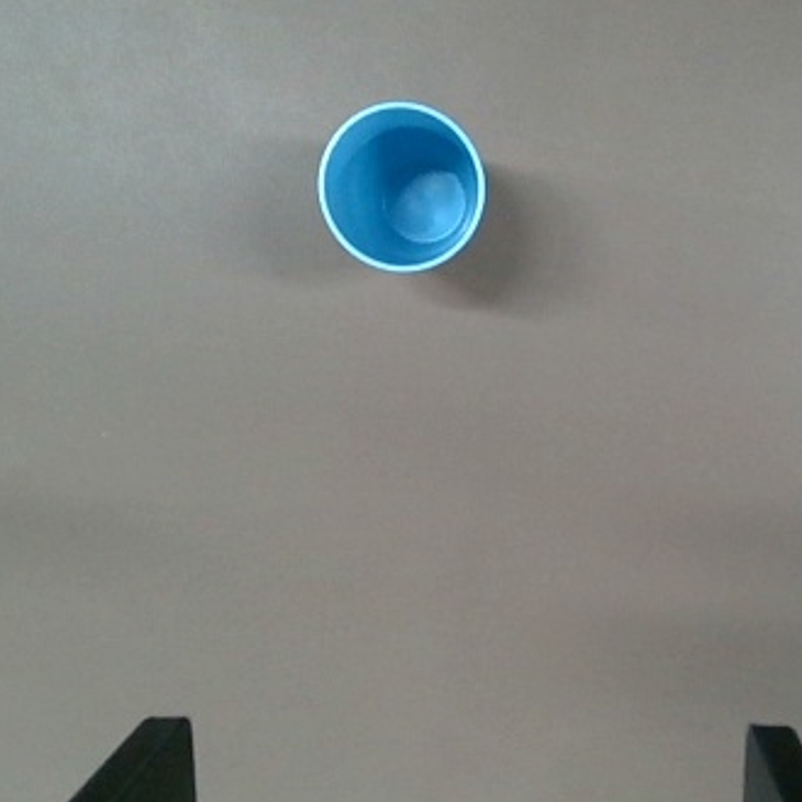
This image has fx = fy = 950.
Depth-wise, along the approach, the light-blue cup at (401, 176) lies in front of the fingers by 40.2 centimeters.
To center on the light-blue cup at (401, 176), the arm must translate left.
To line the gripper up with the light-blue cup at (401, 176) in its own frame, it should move 6.6 centimeters left and 14.4 centimeters up.
